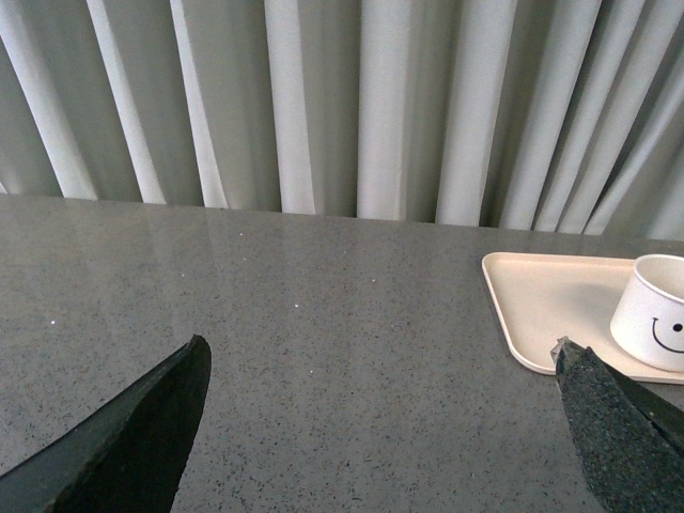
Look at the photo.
### Determine the distance from the spot at (171, 79) to the spot at (148, 339). Give it in centimetres. Round it. Leave out the unit.
41

### Work out how far the spot at (171, 79) is from the camera's viewpoint. Give it in centimetres. Round it. Leave out the unit.
65

### In this picture, how far from the camera is the spot at (148, 339) (centimetres)? Round it. Leave out the unit.
45

### Between the spot at (393, 190) and the spot at (595, 79), which is nearer the lens?
spot at (595, 79)

### Where along the depth axis is the spot at (89, 298), counting from the camera (centimetres)? Round it. Leave out the unit.
52

### Distance from camera: which is greater, the spot at (288, 138) or the spot at (171, 408)?
spot at (288, 138)

